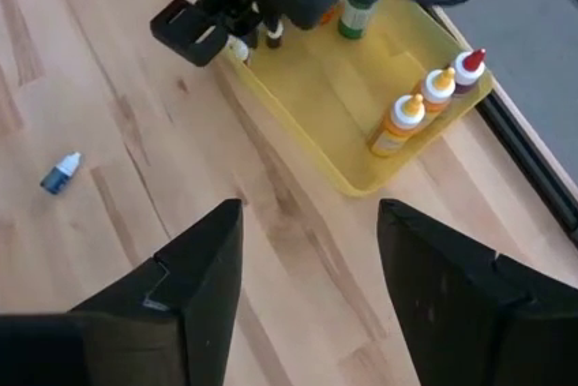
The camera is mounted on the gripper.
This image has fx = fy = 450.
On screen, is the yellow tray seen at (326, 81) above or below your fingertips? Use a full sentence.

In the picture, the yellow tray seen at (326, 81) is above the fingertips.

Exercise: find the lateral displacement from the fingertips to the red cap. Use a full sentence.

The lateral shift required before the jaws line up with the red cap is 16.7 cm to the right.

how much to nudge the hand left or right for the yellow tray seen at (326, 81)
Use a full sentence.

I need to move sideways to line up with the yellow tray, and the move is 4.6 cm to the right.

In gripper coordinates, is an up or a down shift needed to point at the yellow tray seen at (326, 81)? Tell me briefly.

It's down in the gripper's frame.

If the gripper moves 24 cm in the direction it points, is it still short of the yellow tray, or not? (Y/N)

Y

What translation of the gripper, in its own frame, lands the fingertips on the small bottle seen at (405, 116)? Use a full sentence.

Go 10.2 cm to the right, 5.7 cm down and 27.8 cm forward.

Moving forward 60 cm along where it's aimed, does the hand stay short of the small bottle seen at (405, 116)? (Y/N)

N

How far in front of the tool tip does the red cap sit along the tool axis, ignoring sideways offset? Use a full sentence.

The fingertips would draw level with the red cap after a forward move of 30.2 cm.

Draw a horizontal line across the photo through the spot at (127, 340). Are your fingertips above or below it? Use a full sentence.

In the photo, the fingertips are above the spot at (127, 340).

